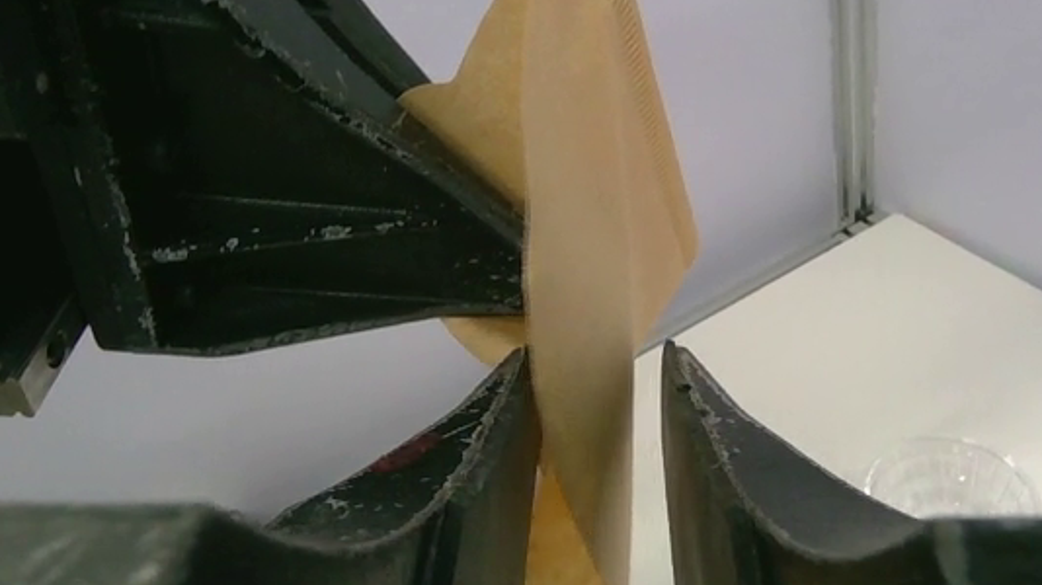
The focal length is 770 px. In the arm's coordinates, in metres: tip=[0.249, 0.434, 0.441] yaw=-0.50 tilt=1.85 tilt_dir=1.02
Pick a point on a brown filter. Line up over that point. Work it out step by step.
Brown filter: pixel (553, 108)
Where the gripper would land: (601, 363)
Error right in the picture: about 0.002 m
Error up in the picture: about 0.005 m
Picture right, in the arm's axes = (cos(yaw), sin(yaw)) = (cos(-0.50), sin(-0.50)) = (0.878, -0.479)
Picture up, in the arm's axes = (-sin(yaw), cos(yaw)) = (0.479, 0.878)
Move = error right * picture right + error up * picture up = 0.002 * (0.878, -0.479) + 0.005 * (0.479, 0.878) = (0.004, 0.003) m
New position = tip + move = (0.249, 0.434) + (0.004, 0.003) = (0.253, 0.437) m
Distance to move = sqrt(0.004^2 + 0.003^2) = 0.005 m
Lined up already (within 0.02 m)? 0.005 < 0.02, so yes
